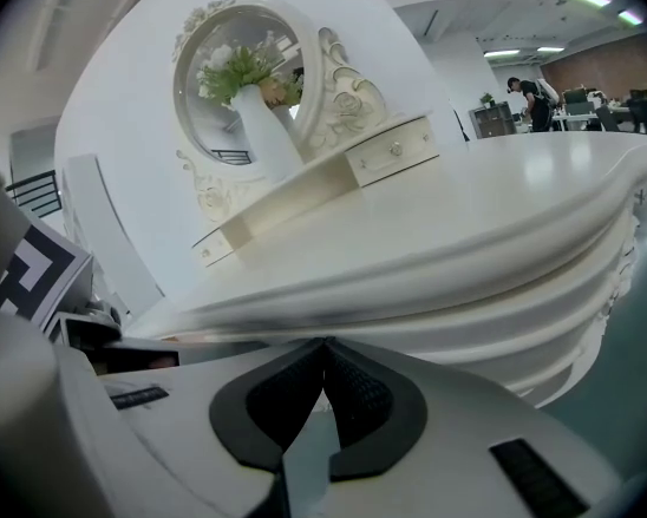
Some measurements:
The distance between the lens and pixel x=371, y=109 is 0.319 m.
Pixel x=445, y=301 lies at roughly 0.064 m from the camera.
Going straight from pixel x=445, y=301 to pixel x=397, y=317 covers 0.024 m.
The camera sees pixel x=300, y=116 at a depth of 0.355 m.
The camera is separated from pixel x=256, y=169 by 0.444 m.
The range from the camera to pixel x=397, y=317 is 0.079 m.
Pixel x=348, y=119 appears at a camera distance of 0.344 m.
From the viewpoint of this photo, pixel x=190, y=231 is 0.616 m away.
